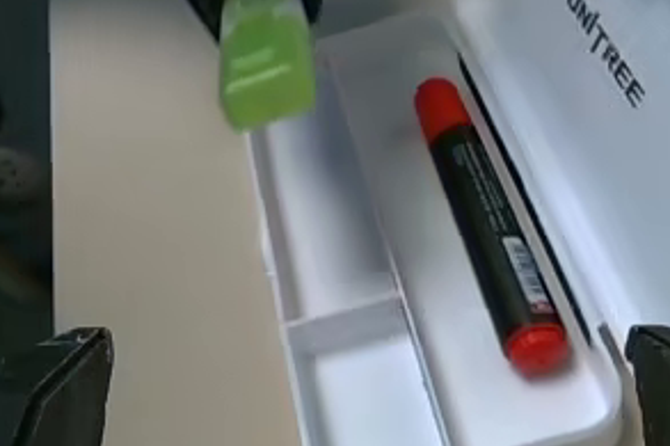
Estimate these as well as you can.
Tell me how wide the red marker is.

0.016 m or so.

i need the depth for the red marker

It's roughly 0.272 m from the lens.

